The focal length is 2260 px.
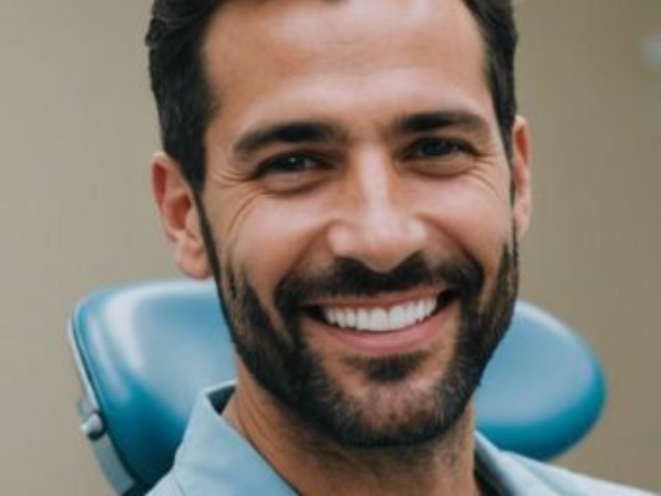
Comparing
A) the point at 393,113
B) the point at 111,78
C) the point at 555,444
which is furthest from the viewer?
the point at 111,78

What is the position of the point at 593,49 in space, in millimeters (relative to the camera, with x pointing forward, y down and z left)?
(5187, -456, -603)

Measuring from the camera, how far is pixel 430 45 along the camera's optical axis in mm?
1342

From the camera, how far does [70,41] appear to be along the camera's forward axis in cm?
452

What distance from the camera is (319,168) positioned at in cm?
133

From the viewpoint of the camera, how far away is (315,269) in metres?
1.31

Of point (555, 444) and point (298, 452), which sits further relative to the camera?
point (555, 444)

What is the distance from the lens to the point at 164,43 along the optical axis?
1.37 meters

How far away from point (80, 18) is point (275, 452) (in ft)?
10.6

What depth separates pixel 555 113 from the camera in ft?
17.1

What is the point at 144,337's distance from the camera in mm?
1743

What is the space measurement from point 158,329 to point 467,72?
0.47m

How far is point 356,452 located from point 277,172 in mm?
176

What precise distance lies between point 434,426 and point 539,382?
2.12 feet

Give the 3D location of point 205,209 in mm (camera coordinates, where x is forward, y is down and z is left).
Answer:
(1370, -23, 74)

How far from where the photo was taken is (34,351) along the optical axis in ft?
14.5

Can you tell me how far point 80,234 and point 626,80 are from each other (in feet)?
4.53

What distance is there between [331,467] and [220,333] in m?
0.42

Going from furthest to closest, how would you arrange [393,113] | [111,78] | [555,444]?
[111,78] → [555,444] → [393,113]

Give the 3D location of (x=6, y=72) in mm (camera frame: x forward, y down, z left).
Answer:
(4389, -329, 607)

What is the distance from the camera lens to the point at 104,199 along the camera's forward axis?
458cm

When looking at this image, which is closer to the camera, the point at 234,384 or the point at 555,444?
the point at 234,384

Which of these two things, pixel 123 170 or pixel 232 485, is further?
pixel 123 170
